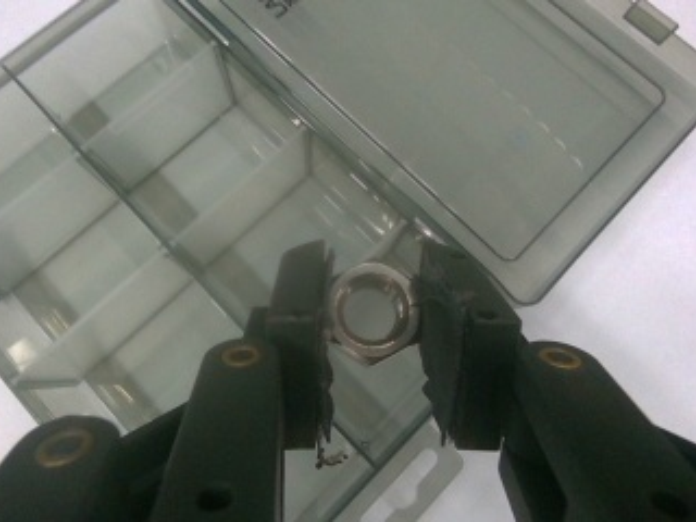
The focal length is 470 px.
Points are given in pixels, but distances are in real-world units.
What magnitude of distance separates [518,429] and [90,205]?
177 mm

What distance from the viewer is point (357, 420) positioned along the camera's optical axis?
18.2cm

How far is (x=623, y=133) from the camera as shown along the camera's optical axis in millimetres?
206

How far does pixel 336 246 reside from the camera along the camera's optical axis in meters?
0.20

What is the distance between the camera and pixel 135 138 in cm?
17.5

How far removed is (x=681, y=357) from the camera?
0.640 feet

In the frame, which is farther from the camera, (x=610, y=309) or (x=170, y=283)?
(x=610, y=309)

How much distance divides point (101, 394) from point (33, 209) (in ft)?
0.24

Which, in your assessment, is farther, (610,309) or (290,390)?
(610,309)

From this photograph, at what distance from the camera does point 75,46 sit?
0.18 metres

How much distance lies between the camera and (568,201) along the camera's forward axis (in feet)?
0.64

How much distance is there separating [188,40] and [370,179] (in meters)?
0.12

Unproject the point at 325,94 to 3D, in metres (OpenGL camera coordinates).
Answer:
(-0.010, 0.069, -0.195)

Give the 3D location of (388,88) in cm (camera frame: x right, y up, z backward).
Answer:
(1.7, 7.6, -20.8)

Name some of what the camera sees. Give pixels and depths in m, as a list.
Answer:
- organiser box (135, 153): 0.183 m

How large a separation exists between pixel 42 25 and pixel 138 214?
111 millimetres

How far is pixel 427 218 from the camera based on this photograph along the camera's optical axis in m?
0.16

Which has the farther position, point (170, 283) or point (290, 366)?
point (170, 283)
